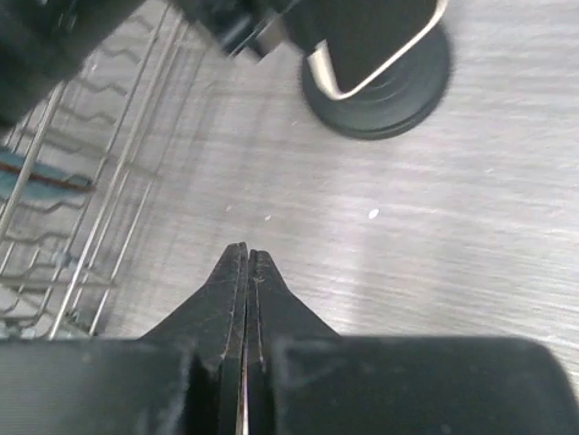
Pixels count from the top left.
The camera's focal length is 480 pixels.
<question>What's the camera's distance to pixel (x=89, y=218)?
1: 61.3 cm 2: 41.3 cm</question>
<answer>2</answer>
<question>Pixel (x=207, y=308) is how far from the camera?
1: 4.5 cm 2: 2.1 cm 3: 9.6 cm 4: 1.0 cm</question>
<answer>3</answer>
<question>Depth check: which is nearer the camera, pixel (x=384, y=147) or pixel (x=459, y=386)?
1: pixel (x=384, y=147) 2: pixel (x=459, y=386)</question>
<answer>2</answer>
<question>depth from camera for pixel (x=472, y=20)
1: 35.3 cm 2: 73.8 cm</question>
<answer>1</answer>
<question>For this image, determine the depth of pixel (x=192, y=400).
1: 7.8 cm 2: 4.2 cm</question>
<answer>2</answer>
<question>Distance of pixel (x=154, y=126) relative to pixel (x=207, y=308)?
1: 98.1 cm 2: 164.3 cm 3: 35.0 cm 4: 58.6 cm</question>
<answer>3</answer>
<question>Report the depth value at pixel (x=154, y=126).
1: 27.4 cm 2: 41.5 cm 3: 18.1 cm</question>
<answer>2</answer>
